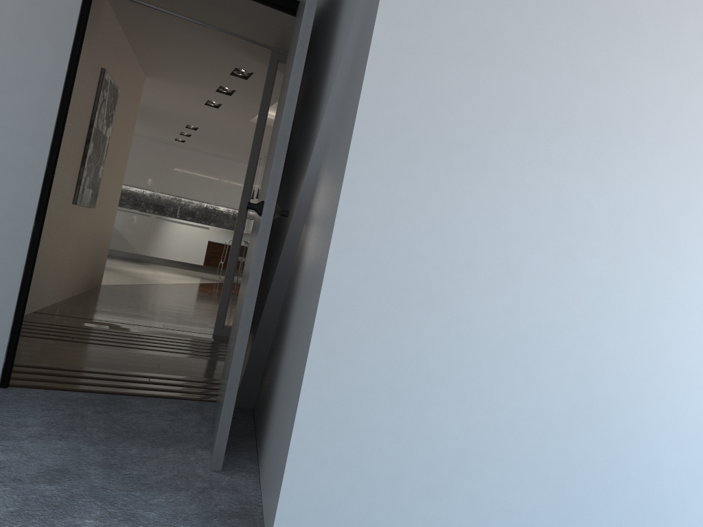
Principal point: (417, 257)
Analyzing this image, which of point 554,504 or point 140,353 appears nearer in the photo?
point 554,504

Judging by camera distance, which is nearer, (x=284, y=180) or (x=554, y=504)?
(x=554, y=504)

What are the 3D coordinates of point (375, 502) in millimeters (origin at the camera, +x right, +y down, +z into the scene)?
(-122, 705, 1736)

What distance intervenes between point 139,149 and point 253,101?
20.7 ft

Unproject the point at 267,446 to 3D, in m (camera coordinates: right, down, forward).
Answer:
(-0.54, 0.68, 2.16)

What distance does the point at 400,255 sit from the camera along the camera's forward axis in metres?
1.73

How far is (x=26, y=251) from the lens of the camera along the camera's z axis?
2.61 metres

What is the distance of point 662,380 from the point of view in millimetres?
2034

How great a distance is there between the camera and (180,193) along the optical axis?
1278 cm

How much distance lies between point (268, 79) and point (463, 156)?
3.88m

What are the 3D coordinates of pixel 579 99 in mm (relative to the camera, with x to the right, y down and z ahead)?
(509, -496, 1898)

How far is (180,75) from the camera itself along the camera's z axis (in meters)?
6.74

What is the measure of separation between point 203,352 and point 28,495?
2592 mm

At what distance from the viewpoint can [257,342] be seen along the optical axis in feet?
9.22

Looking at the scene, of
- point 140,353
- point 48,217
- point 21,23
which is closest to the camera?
point 21,23

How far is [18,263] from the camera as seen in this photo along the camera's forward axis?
2.60 m

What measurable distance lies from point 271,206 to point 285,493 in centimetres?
100

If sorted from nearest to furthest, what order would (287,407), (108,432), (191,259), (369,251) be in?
(369,251)
(287,407)
(108,432)
(191,259)

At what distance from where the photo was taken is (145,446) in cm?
228

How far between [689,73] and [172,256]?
39.5ft

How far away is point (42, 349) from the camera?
11.3ft

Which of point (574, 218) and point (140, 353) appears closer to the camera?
point (574, 218)

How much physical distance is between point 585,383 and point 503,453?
0.35 metres
